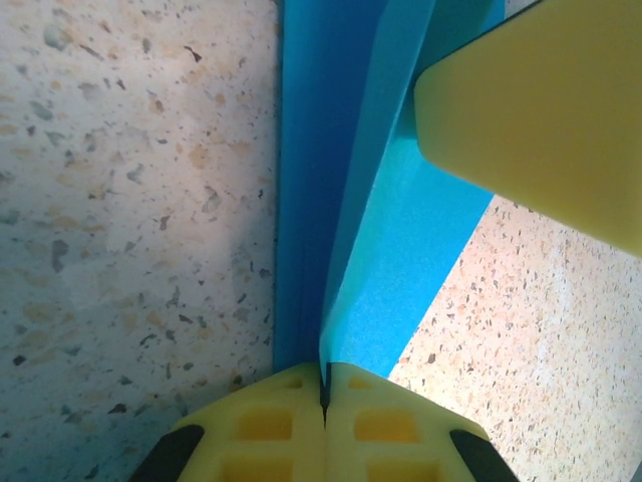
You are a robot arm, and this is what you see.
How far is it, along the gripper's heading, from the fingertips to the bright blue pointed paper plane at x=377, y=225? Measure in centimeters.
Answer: Around 2.8 cm forward.
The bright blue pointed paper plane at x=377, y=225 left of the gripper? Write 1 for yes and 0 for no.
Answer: 0
